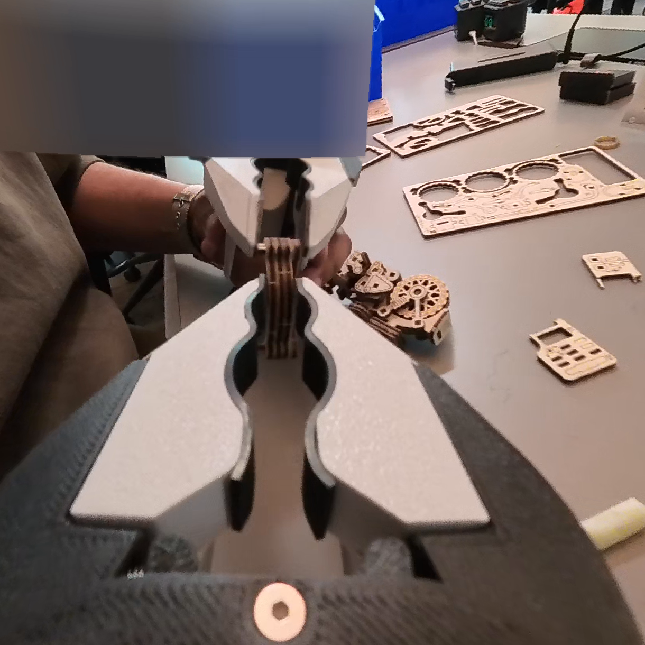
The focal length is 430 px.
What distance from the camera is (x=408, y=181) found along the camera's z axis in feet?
1.405

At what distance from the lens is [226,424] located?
0.078 m

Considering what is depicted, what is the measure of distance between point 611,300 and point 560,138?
0.806 ft

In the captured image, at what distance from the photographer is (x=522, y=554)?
0.063 metres

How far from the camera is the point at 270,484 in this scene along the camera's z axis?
208mm

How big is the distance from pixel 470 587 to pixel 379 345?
0.173ft

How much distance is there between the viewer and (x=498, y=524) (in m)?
0.067

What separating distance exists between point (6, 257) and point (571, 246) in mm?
351

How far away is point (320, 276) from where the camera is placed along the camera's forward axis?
0.241 metres

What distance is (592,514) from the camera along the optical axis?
7.01 inches

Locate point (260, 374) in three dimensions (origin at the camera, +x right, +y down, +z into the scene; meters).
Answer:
(-0.040, 0.032, 0.265)

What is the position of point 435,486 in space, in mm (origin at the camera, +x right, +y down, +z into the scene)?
(18, 26, 71)

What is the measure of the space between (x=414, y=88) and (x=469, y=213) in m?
0.413

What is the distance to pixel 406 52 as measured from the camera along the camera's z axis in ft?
2.803

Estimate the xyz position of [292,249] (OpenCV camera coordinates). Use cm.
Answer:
(-1.1, -2.5, 14.6)

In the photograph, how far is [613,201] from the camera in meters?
0.336

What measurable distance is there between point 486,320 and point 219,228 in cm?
17.0
